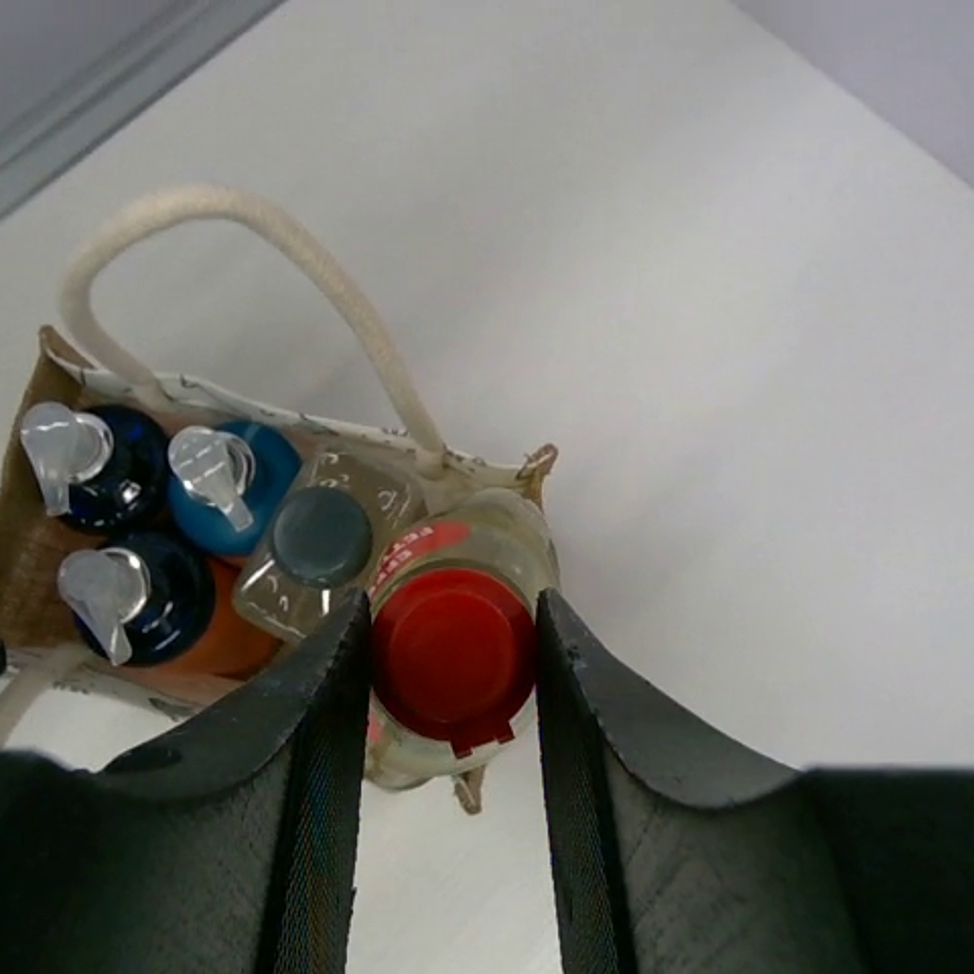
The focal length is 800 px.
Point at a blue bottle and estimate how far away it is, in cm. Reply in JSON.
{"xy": [234, 471], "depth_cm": 29.3}
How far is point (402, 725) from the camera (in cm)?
13.0
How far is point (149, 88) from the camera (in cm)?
54.7
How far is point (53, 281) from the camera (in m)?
0.492
